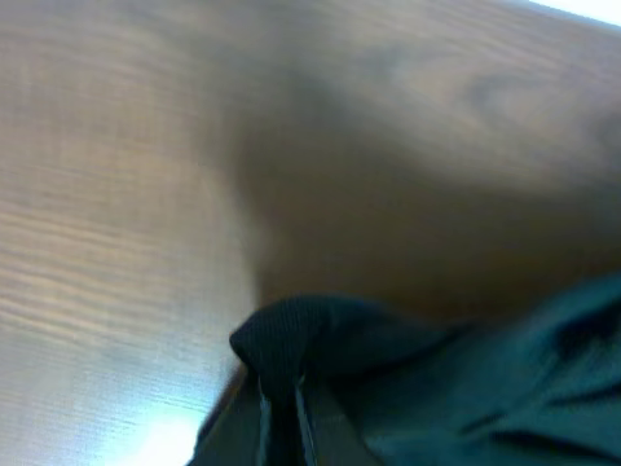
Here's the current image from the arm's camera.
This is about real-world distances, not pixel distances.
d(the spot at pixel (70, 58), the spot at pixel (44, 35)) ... 3 centimetres
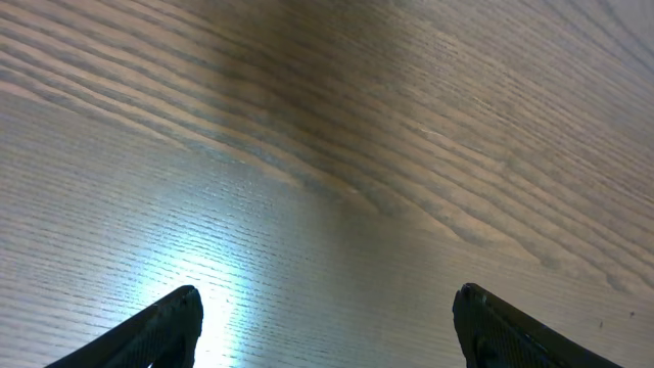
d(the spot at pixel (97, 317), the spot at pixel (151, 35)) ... 18 centimetres
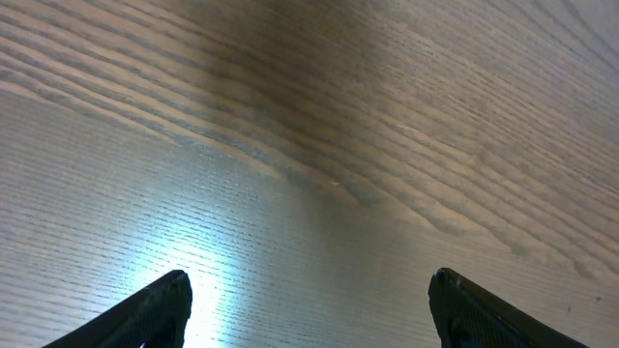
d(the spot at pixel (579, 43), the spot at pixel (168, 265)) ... 40 centimetres
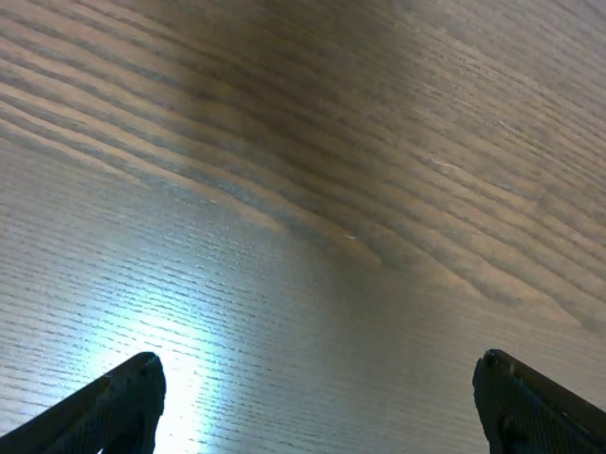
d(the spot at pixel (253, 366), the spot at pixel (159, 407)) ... 14 centimetres
